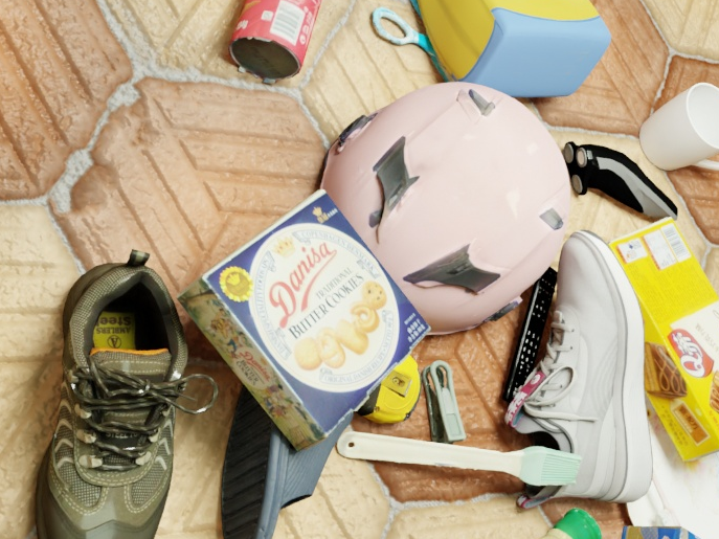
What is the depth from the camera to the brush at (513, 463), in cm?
83.3
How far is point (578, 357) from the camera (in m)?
0.846
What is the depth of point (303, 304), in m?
0.699
